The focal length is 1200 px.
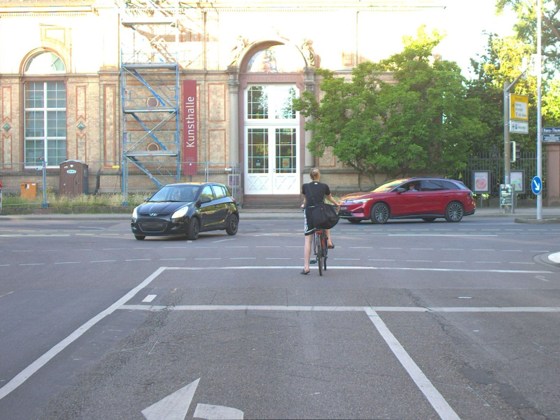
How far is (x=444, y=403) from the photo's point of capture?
330 inches

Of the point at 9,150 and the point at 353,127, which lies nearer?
the point at 353,127

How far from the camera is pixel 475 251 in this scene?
88.5ft

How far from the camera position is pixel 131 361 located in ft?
34.3

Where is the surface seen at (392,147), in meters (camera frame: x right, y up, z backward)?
(4.90, 2.71, -52.15)

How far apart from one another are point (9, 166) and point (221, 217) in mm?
28906

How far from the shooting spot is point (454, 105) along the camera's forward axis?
51.7m

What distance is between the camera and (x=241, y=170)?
56.4 m

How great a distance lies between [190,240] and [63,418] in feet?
74.1

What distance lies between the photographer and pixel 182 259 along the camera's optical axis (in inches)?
923

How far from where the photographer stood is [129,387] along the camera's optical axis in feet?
29.5

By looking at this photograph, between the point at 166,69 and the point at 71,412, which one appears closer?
the point at 71,412

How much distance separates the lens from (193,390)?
8808 millimetres

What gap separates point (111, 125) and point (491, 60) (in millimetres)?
19544

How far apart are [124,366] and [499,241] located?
22.0 metres

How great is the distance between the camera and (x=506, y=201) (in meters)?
57.1

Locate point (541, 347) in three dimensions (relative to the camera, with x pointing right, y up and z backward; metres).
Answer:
(2.47, -1.29, -11.31)

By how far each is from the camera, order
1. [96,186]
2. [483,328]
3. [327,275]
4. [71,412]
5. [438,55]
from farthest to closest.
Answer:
[96,186], [438,55], [327,275], [483,328], [71,412]

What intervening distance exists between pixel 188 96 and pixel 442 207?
64.5 ft

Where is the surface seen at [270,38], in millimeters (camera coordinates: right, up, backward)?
(-456, 8084, -56802)

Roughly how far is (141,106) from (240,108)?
470cm

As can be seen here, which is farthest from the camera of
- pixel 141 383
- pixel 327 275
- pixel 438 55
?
pixel 438 55

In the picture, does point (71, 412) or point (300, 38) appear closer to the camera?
point (71, 412)
